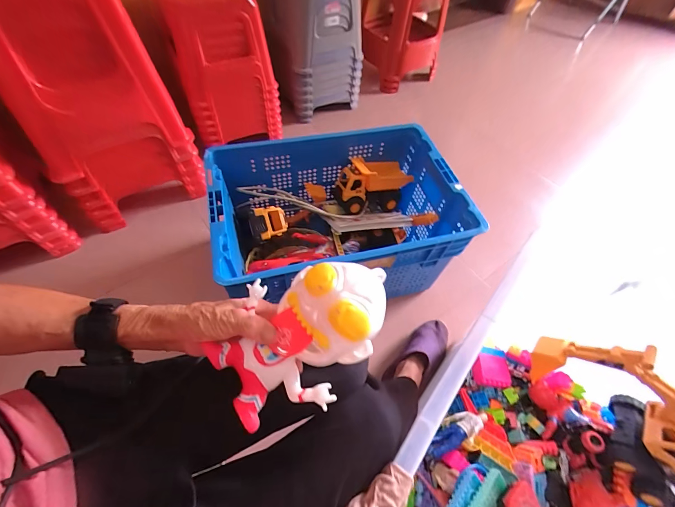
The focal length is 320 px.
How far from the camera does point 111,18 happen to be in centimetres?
63.3

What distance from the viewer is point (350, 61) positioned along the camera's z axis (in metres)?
1.198

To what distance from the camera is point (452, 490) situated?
0.570 m

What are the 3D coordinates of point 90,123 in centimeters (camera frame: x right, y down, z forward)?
(-57.6, -30.4, 73.9)

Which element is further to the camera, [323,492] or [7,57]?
[7,57]

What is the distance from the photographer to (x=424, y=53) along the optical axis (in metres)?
1.472

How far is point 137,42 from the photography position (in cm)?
69.4

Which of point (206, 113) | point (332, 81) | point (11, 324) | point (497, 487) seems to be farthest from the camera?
point (332, 81)

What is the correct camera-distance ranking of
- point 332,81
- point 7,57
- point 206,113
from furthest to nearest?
point 332,81
point 206,113
point 7,57

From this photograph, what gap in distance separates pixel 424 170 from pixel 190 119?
30.21 inches

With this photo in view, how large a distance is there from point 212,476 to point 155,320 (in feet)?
0.654

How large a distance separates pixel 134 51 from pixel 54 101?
0.666 ft

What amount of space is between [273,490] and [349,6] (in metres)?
1.396

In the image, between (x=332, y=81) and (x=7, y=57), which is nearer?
(x=7, y=57)

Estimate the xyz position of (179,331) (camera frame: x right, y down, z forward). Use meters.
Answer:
(-0.160, 0.079, 0.319)

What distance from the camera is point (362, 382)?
1.319 ft

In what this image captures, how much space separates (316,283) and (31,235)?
93.5cm

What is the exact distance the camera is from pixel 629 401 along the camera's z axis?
0.630m

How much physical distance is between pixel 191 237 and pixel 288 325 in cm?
82.5

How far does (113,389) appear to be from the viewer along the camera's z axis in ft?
1.054

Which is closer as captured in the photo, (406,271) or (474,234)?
(474,234)

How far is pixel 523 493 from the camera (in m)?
0.529

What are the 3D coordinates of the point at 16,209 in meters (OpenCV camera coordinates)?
(-0.780, -0.107, 0.768)
